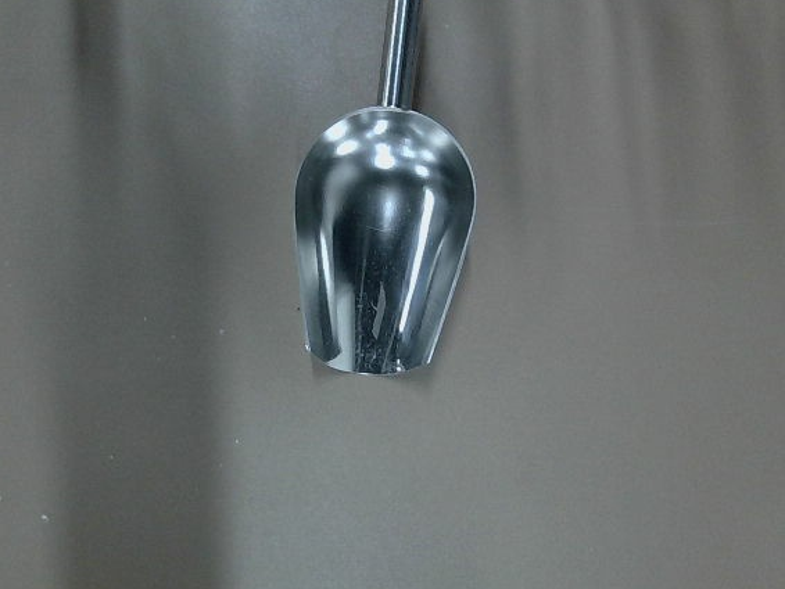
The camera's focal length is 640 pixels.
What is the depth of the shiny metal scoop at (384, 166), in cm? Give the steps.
Real span ≈ 18.5 cm
Opposite edges: (384, 33), (384, 374)
Span in pixels = 374 - 33 = 341 px
Depth = focal length * real span / span in pixels = 640 * 18.5 / 341 = 34.7 cm
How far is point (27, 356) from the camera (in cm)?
35.9
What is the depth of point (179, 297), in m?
0.367
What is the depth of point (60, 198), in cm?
36.4
